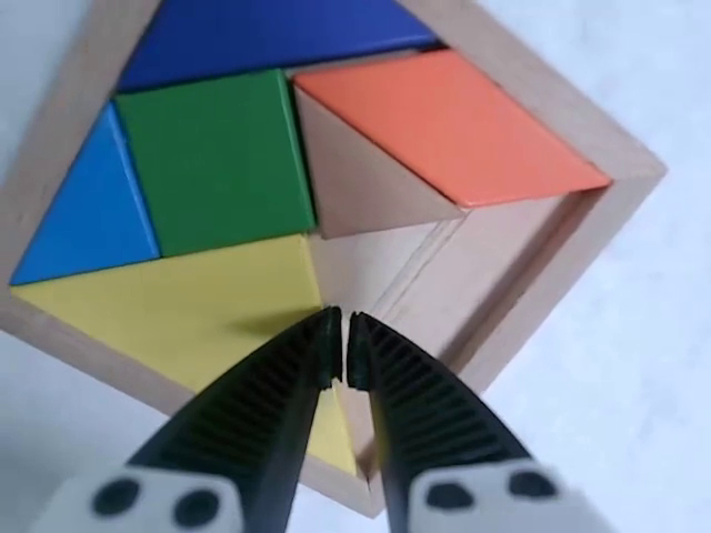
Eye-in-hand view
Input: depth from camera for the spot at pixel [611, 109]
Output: Close to 4.9in.
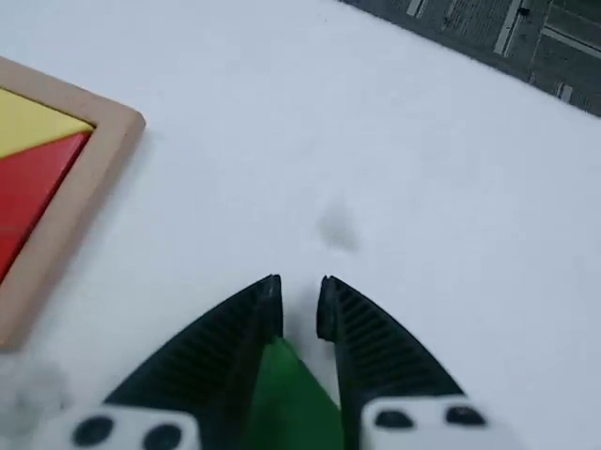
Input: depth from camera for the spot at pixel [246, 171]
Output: Close to 5.7in.
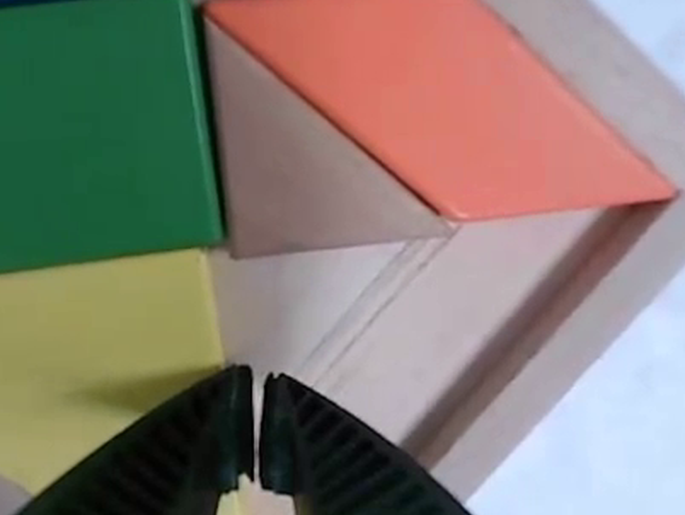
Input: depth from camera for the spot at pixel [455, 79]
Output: Close to 4.6in.
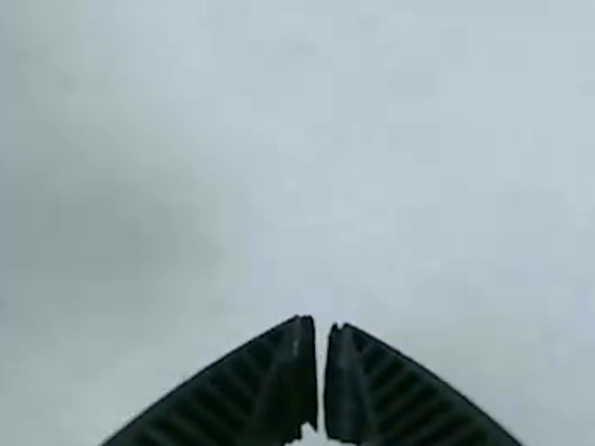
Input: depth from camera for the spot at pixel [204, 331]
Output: Close to 8.8in.
